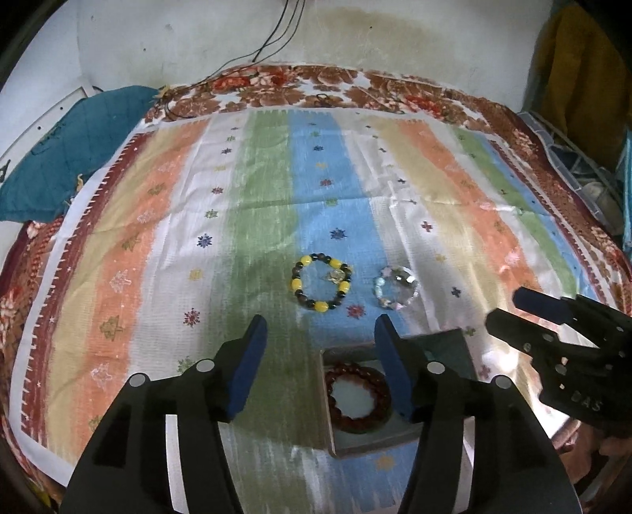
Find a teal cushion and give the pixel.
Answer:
(79,146)

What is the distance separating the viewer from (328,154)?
455mm

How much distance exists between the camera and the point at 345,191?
392 millimetres

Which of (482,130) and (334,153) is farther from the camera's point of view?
(482,130)

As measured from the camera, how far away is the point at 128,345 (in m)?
0.210

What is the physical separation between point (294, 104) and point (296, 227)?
49.9cm

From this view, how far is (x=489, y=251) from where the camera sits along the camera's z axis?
0.346 meters

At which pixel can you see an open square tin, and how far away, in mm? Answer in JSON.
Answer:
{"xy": [326, 402], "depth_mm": 158}

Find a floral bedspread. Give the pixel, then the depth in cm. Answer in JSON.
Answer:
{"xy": [276, 84], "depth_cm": 67.7}

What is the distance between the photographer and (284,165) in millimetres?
425

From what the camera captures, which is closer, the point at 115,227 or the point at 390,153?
the point at 115,227

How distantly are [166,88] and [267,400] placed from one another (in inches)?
41.30

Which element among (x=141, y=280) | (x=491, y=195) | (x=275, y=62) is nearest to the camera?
(x=141, y=280)

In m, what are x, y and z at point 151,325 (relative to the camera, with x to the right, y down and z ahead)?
(-0.200, 0.077, 0.231)

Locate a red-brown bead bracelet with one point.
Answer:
(348, 372)

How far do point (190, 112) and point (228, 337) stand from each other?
71.1 cm

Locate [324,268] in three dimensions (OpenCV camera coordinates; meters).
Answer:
(0.005, 0.009, 0.305)

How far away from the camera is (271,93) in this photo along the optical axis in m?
0.639

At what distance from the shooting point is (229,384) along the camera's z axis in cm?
7.2

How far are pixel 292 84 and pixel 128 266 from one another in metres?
0.767

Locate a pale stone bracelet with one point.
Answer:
[397, 290]

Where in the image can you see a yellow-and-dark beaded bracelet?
(321, 287)

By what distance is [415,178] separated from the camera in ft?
1.416
